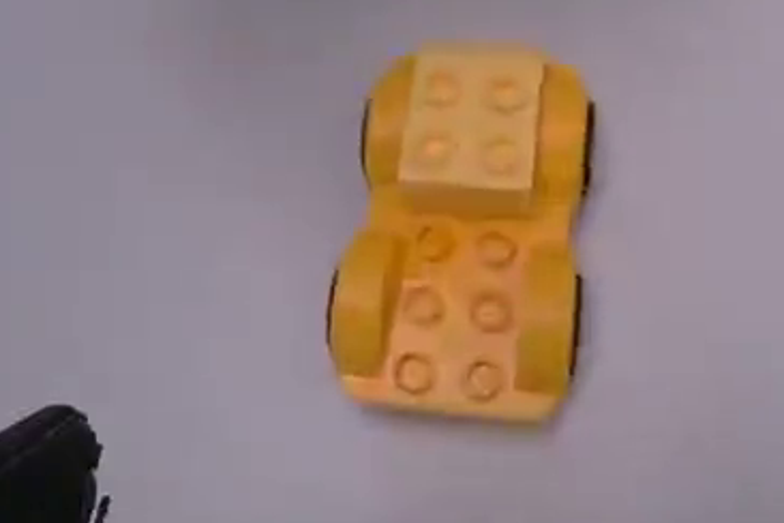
Would the car at <459, 286> make it through a 9.1 cm-wide passage?
Answer: Yes
Could you tell me how far apart the car at <459, 286> and the paler cabin block at <472, 123> really are in cm?
Answer: ~3.9 cm
For this image, determine the depth of the paler cabin block at <472, 123>. (Unit: cm)
Answer: ~20.2 cm
Whats the length of the car at <459, 286>
(Unit: cm)
Answer: ~9.0 cm
